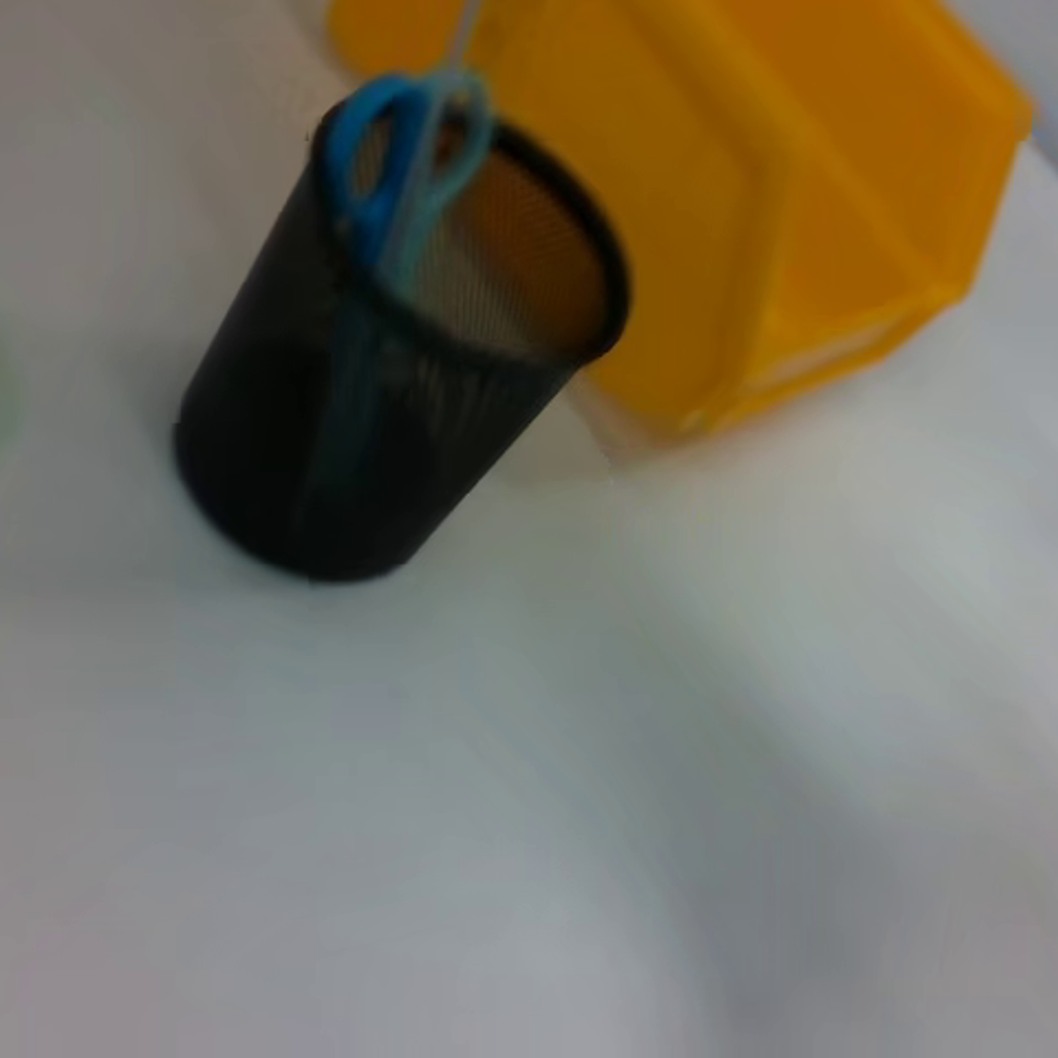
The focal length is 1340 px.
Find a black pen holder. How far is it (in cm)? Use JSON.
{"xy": [384, 375], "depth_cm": 29.4}
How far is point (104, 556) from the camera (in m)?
0.331
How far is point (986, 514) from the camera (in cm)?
51.1
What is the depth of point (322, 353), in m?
0.299
